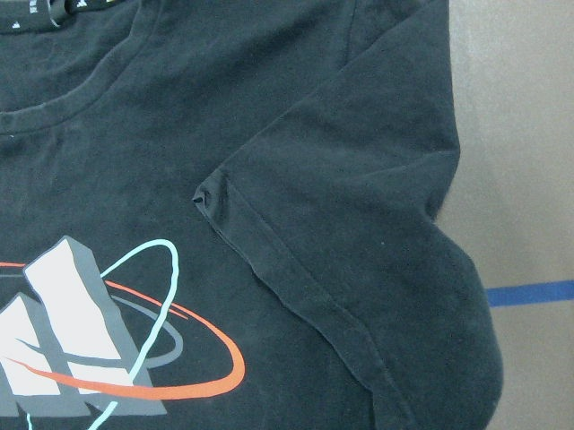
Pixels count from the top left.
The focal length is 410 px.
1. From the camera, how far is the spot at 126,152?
I'd estimate 26.6 cm.
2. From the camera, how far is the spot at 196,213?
I'd estimate 25.3 cm.
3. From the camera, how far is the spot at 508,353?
I'd estimate 20.9 cm.
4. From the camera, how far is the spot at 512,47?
I'd estimate 22.4 cm.
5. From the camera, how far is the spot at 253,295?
I'd estimate 24.1 cm.
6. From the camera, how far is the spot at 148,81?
I'd estimate 26.4 cm.
